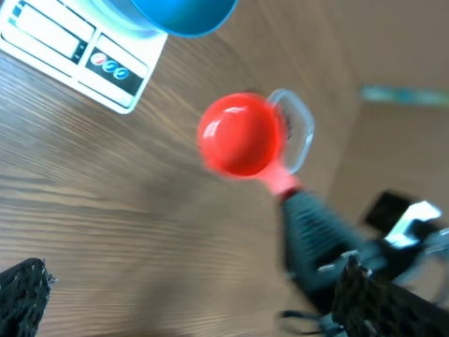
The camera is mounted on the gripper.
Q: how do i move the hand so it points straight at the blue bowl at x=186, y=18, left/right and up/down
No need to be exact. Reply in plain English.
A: 10 millimeters to the left and 74 millimeters up, then it's aligned.
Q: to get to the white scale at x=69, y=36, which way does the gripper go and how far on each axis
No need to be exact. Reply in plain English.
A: Estimate: 120 millimeters to the left, 59 millimeters up and 241 millimeters forward.
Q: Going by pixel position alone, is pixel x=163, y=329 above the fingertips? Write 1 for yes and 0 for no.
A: 0.
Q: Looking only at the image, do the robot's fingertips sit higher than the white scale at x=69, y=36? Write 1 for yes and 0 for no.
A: 0.
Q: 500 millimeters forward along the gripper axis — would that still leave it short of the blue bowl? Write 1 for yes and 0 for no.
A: 0
